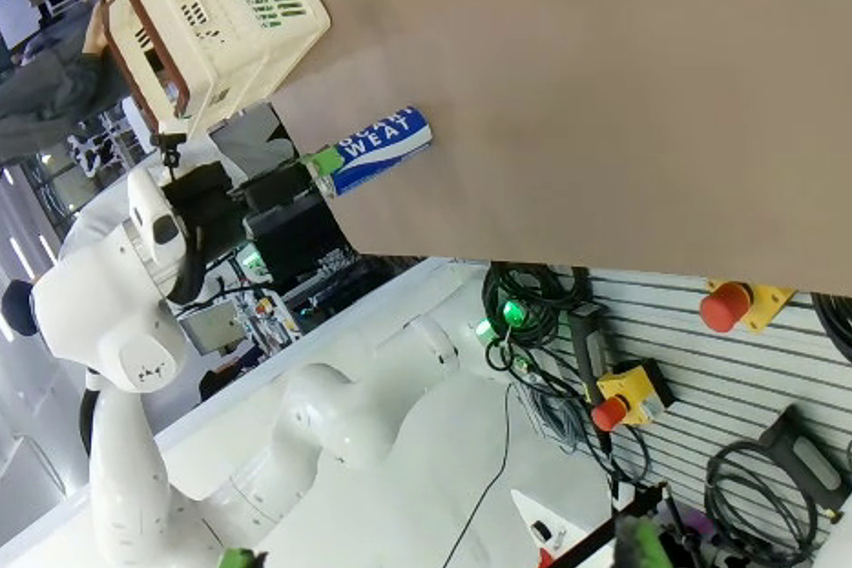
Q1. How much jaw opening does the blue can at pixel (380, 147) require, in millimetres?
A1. 53 millimetres

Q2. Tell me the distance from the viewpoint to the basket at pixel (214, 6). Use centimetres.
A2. 65.6 centimetres

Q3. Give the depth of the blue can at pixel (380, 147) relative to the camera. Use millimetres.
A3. 681 millimetres

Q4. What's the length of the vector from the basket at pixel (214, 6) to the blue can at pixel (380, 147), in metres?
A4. 0.275 metres

